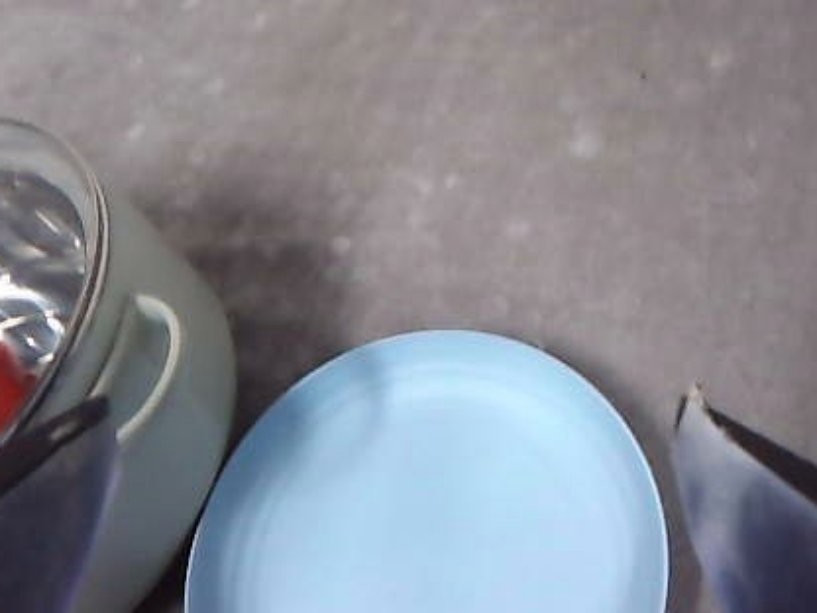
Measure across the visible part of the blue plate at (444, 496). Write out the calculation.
Real size ≈ 19.9 cm
Edge pixels: (199, 526), (664, 526)
Size in the image = 664 - 199 = 465 px
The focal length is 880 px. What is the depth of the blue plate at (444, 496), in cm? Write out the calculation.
Distance = focal length * real size / size in the image = 880 * 19.9 / 465 = 37.7 cm
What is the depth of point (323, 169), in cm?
53.8
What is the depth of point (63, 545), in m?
0.11
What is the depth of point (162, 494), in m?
0.36
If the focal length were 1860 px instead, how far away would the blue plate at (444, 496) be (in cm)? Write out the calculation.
Distance = focal length * real size / size in the image = 1860 * 19.9 / 465 = 79.6 cm
